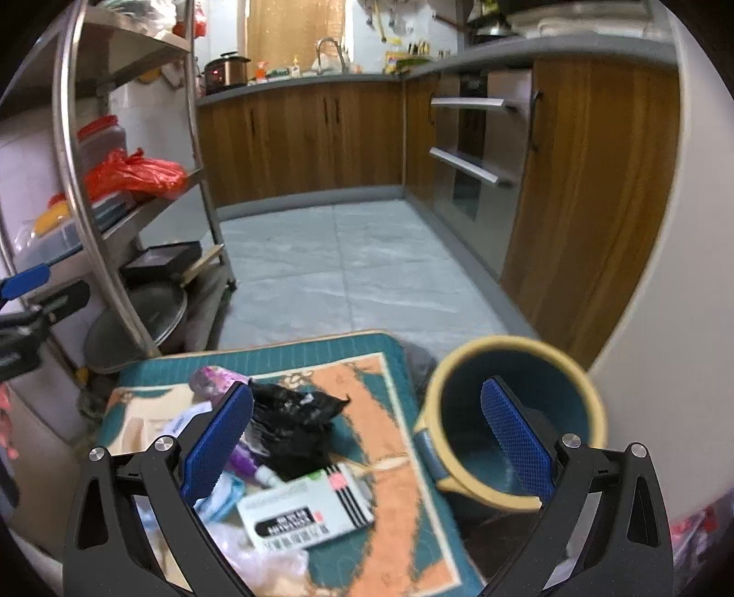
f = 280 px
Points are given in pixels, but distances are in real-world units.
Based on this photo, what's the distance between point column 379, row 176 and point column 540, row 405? 149.8 cm
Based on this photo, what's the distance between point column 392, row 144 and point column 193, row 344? 143.0 cm
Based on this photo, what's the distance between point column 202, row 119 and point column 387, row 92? 104.2 cm
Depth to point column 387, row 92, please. 123.1 cm
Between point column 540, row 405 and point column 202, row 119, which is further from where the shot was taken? point column 202, row 119
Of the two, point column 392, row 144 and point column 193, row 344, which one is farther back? point column 392, row 144
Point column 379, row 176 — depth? 154.9 cm
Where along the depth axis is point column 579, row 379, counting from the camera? 31.9 cm
